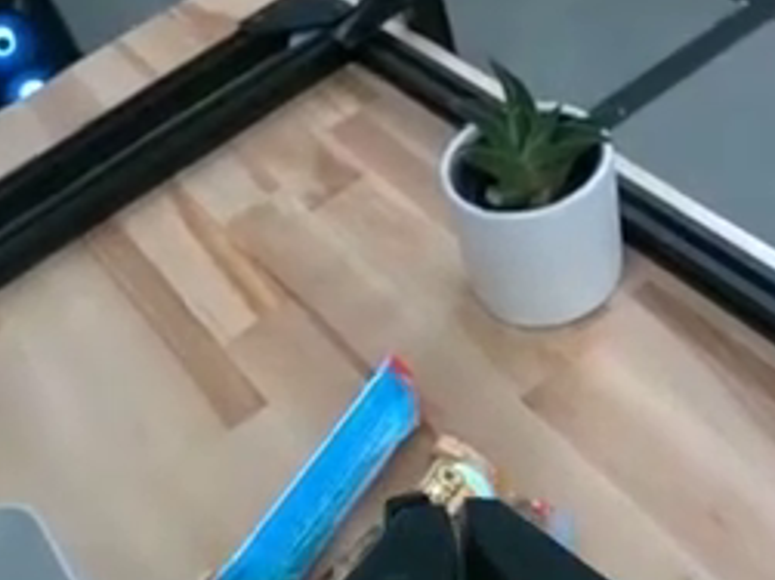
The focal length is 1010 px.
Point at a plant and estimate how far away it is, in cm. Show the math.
Location: (529, 149)
Opposite edges: (477, 126), (569, 182)
Span in pixels = √((569 − 477)² + (182 − 126)²) = 108 px
Physical span ≈ 4.7 cm
Depth = focal length × physical span / span in pixels = 1010 × 4.7 / 108 = 44.0 cm
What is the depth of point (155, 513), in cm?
46.8
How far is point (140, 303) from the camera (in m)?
0.560
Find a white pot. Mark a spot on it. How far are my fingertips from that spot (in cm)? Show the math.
Where the fingertips would meet: at (474, 550), depth ≈ 10.9 cm
White pot: at (544, 251), depth ≈ 43.5 cm
Forward = object depth − fingertip depth = 43.5 − 10.9 = 32.6 cm
Right of the fingertips ≈ 6.2 cm
Down from the fingertips ≈ -7.3 cm
Total distance = √(forward² + right² + down²) = √(32.6² + 6.2² + (-7.3)²) = 34.0 cm
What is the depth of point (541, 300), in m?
0.460
